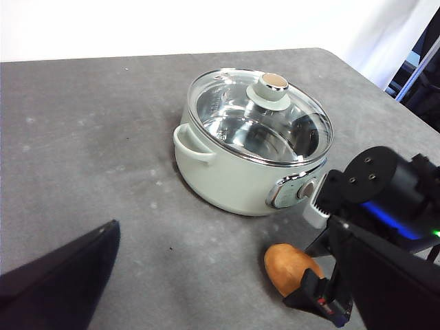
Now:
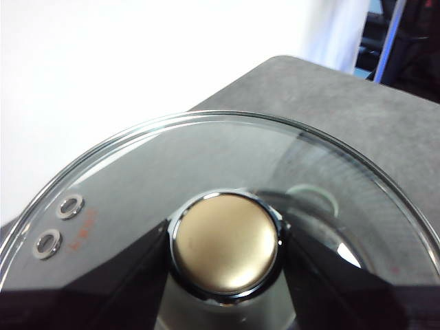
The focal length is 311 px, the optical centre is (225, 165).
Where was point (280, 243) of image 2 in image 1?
moved
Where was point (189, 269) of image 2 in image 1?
moved
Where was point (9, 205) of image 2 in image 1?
[99, 42]
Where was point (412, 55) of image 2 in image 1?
[428, 107]
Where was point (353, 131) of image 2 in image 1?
[353, 110]
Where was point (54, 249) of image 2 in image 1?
out of view
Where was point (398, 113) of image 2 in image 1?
[392, 114]
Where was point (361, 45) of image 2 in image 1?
[391, 87]
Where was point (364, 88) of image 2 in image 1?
[375, 92]
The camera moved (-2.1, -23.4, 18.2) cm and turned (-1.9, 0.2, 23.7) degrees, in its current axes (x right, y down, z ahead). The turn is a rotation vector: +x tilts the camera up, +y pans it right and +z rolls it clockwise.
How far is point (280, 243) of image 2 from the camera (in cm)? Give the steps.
In image 1: it moved, so can't triangulate
Estimated depth ~ 11.3 cm
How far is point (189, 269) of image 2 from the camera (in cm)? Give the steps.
In image 1: it moved, so can't triangulate
Estimated depth ~ 10.1 cm
